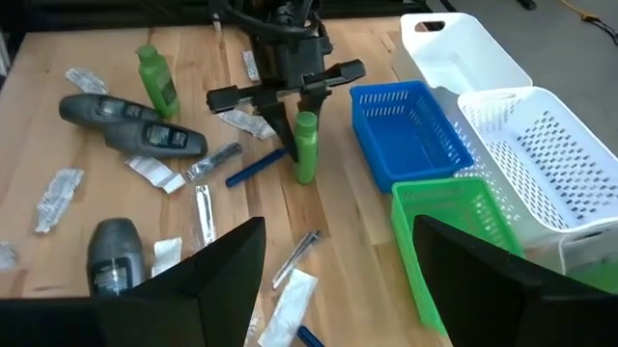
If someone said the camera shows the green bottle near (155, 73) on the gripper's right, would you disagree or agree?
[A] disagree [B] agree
[A]
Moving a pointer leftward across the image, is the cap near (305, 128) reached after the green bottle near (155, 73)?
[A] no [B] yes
[A]
